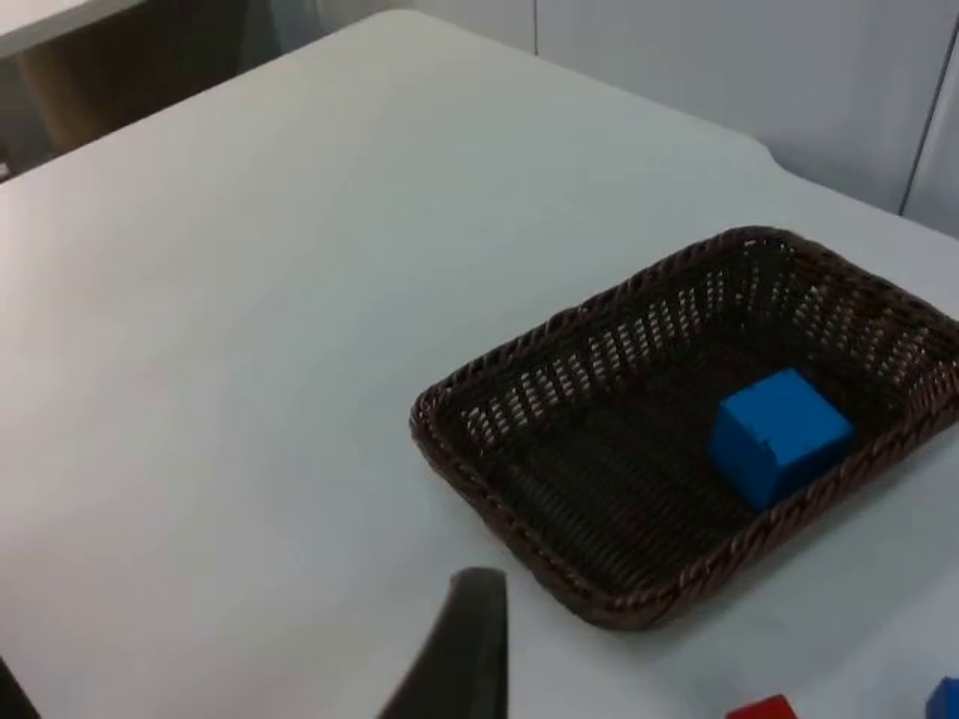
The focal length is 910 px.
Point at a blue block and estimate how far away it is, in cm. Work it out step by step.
Position in the image: (781, 435)
Opposite edges: (727, 477), (820, 397)
Size in pixels = √((820 − 727)² + (477 − 397)²) = 123 px
Actual size ≈ 6.7 cm
Depth = focal length × actual size / size in pixels = 910 × 6.7 / 123 = 49.6 cm
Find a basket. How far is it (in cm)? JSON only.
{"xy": [571, 433], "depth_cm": 56.2}
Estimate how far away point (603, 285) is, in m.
0.68
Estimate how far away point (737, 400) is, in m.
0.50
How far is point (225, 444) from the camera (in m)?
0.59
